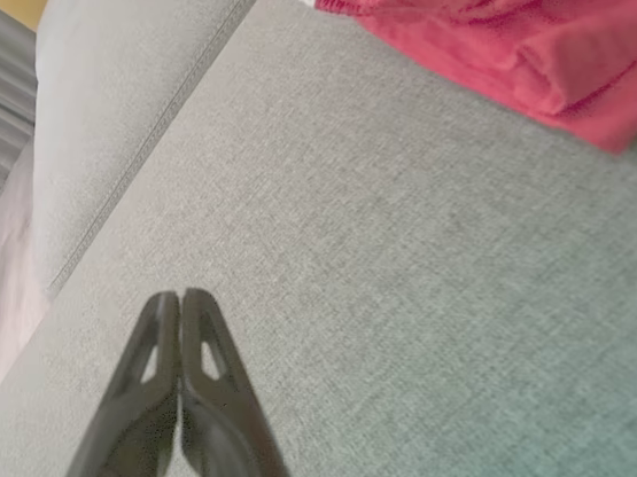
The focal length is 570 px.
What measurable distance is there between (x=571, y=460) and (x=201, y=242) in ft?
0.562

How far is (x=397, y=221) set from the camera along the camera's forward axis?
18.5 cm

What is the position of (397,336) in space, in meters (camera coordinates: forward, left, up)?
(0.166, -0.021, -0.027)

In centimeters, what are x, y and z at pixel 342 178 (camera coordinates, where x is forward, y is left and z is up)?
(21.1, -0.8, 2.1)

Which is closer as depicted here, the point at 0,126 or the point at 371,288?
the point at 371,288

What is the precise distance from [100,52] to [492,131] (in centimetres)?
68.9

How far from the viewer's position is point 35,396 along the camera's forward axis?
32.1 centimetres

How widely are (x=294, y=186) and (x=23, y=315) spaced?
1.812 metres

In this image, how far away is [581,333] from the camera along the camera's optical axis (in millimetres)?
139

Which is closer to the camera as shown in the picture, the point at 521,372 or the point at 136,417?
the point at 136,417

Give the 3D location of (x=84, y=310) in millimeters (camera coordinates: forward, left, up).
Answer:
(328, 143, -44)

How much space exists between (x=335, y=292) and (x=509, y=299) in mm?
54

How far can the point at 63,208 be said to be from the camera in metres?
0.606

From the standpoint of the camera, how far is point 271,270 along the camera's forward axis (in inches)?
8.40

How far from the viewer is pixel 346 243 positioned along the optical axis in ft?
0.638

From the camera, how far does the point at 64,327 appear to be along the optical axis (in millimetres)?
342

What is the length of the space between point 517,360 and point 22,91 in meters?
3.690

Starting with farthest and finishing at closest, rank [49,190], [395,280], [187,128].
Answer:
[49,190], [187,128], [395,280]

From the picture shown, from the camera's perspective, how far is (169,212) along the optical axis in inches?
11.91

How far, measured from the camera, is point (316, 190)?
218 millimetres

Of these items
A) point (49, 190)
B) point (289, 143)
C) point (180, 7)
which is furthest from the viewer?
point (49, 190)

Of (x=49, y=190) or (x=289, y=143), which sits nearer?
(x=289, y=143)

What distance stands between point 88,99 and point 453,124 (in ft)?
1.962
